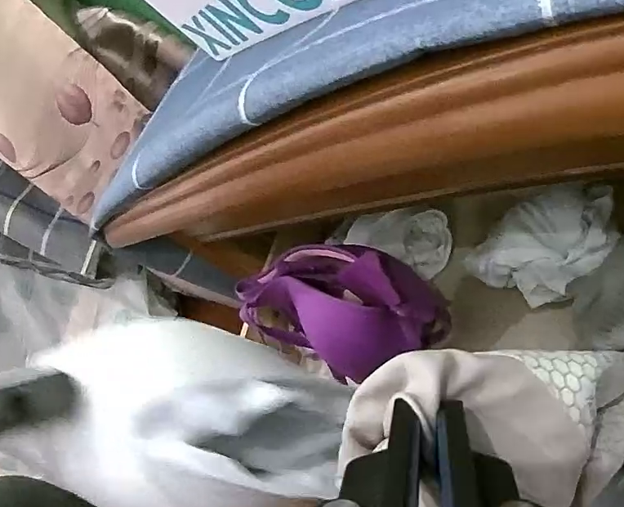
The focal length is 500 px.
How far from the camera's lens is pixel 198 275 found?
0.484 meters

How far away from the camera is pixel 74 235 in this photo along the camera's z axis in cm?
100.6

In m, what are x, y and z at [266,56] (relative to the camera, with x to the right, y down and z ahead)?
(-0.028, -0.103, 0.254)

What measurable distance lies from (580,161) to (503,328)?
7.19 inches

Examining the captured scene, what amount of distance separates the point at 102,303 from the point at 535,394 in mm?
1208

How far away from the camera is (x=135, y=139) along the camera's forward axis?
0.799 metres

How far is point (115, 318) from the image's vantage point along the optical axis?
1.187 meters

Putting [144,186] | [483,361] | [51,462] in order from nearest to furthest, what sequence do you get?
[483,361] → [51,462] → [144,186]

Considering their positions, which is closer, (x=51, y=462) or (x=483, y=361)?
(x=483, y=361)

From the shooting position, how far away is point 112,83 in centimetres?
74.6

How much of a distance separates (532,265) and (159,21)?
79.7 cm

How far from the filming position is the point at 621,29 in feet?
0.309

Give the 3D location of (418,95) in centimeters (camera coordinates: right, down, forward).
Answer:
(3.0, -4.8, 14.3)

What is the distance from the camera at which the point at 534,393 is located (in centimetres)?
12.4

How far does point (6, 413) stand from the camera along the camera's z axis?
0.152 m

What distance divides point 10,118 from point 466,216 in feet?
2.490

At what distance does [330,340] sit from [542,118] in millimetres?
240

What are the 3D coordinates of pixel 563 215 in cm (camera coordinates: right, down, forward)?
(15.7, -2.6, 28.8)

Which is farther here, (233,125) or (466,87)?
(233,125)

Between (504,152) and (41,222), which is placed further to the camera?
(41,222)

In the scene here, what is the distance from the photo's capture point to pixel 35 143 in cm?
76.0

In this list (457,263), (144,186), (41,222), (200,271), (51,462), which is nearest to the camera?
(51,462)
